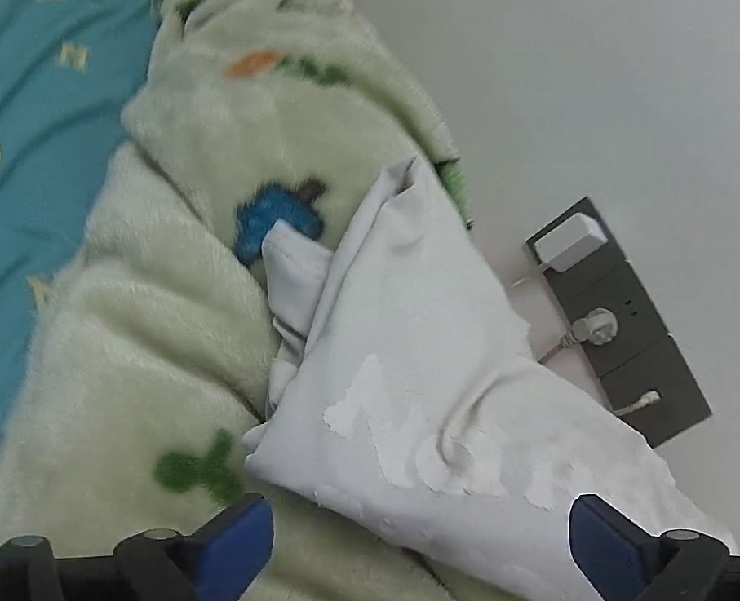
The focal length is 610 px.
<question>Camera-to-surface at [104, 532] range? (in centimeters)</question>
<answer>about 22.3cm</answer>
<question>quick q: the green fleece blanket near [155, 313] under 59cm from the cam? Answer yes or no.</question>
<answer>yes</answer>
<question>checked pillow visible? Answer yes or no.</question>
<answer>no</answer>
